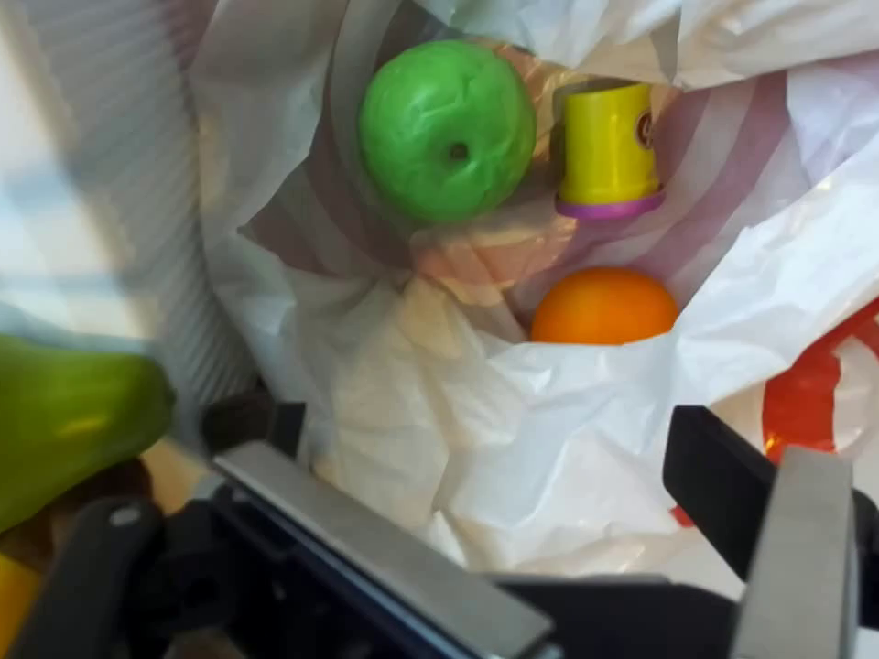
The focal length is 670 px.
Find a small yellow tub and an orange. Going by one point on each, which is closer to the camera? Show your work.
Small yellow tub: at (606, 146), depth: about 31.0 cm
Orange: at (603, 306), depth: about 35.6 cm
Depths: 31.0 < 35.6
Closer: small yellow tub
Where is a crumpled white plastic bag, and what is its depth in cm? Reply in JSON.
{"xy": [396, 404], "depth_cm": 30.0}
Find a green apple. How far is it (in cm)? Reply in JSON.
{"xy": [447, 134], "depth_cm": 27.3}
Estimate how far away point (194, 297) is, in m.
0.25
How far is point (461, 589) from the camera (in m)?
0.08
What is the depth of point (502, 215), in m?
0.36
